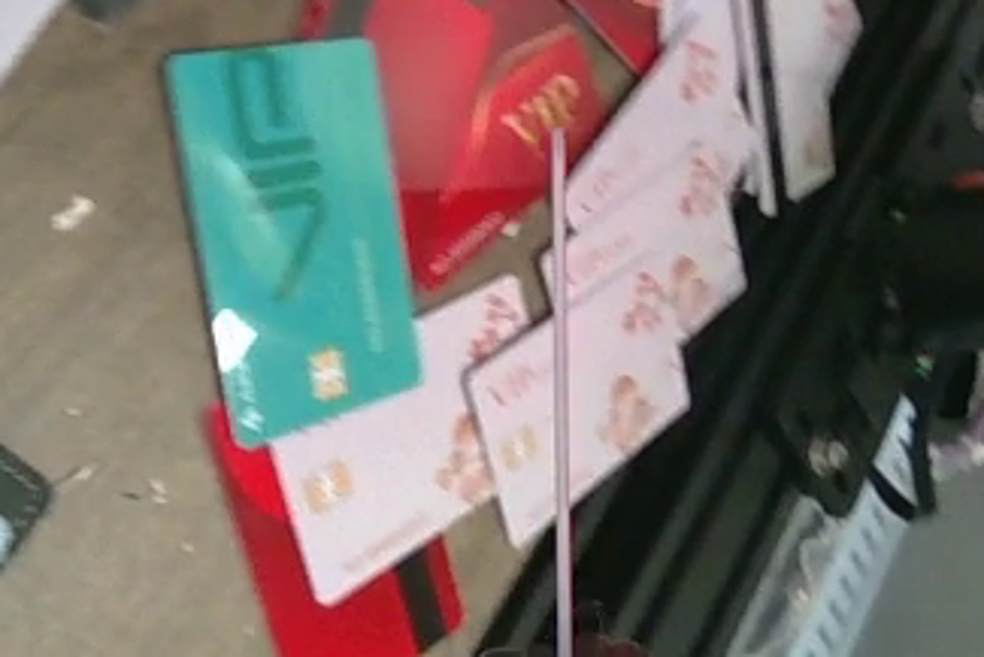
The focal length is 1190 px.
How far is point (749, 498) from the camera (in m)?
0.406
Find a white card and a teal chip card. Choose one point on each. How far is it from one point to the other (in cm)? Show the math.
White card: at (373, 482), depth ≈ 28.7 cm
Teal chip card: at (280, 122), depth ≈ 26.4 cm
Difference in the image plane ≈ 8.6 cm
Depth difference = 28.7 − 26.4 = 2.3 cm
Distance = √(difference in the image plane² + depth difference²) = √(8.6² + 2.3²) = 8.9 cm
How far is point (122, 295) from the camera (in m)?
0.240
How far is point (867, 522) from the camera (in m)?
0.463
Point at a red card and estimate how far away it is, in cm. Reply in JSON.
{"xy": [346, 649], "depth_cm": 28.4}
